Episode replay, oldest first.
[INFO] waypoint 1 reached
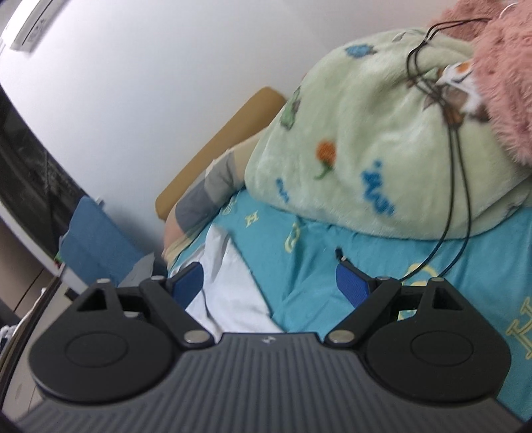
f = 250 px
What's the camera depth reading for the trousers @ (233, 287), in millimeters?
441 millimeters

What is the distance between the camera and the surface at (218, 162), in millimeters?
883 millimeters

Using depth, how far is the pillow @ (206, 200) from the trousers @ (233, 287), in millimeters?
481 millimeters

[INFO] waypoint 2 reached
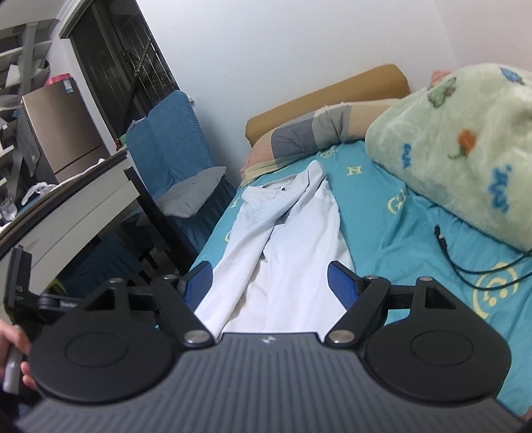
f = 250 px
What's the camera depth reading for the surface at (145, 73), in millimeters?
1420 millimeters

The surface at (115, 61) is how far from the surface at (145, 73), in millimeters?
330 millimeters

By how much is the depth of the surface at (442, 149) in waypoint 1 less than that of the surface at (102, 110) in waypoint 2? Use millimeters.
1465 millimeters

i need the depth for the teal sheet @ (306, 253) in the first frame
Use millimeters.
428 millimeters

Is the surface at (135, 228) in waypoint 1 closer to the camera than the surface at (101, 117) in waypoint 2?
Yes

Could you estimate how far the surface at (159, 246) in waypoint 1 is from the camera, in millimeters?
1408 millimeters

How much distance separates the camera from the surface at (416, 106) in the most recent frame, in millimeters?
410 millimeters

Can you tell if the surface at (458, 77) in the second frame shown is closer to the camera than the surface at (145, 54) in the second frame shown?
Yes

